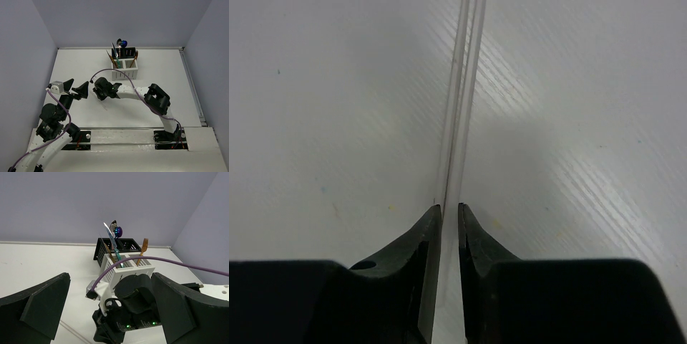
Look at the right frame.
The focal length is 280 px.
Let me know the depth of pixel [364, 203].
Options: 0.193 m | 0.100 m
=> 0.193 m
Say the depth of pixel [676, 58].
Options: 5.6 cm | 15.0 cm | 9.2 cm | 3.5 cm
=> 15.0 cm
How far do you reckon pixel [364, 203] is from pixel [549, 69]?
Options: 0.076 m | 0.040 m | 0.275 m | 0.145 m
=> 0.145 m
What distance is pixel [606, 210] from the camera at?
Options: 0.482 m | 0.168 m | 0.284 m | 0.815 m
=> 0.168 m
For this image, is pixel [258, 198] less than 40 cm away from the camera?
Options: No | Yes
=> Yes
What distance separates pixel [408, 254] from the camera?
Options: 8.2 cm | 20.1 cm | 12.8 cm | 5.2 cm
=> 8.2 cm
